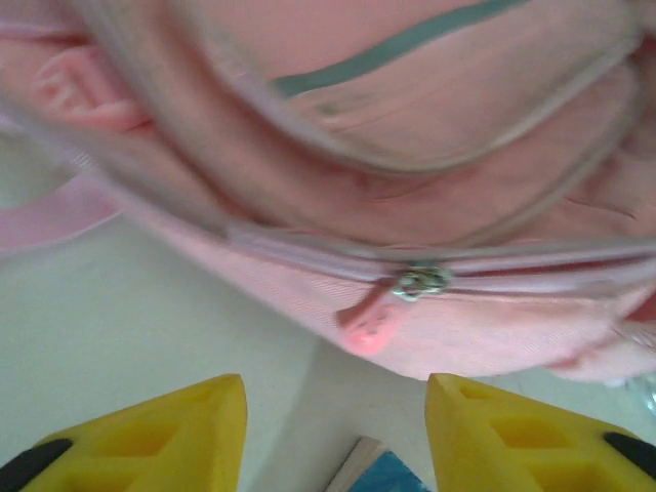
Q1. Where does the pink bag at pixel 352,178 lie vertically with respect to the gripper's line of approach, according to the wrist camera?
(A) down: 2.9 cm (B) up: 2.9 cm
A1. B

Q2. Need to know: does aligning with the pink strap at pixel 74,209 require a leftward move of the jaws?
(A) No (B) Yes
A2. B

Q3. Is the dark blue book at pixel 372,468 leftward or rightward of the gripper?
(A) right (B) left
A3. A

